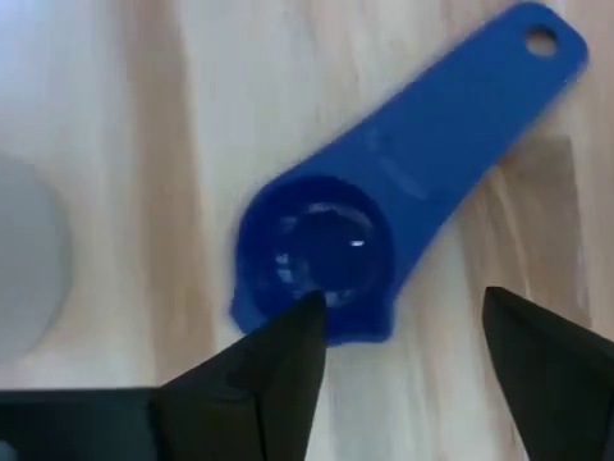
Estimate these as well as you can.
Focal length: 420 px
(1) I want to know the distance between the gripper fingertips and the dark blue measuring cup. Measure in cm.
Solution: 3.7 centimetres.
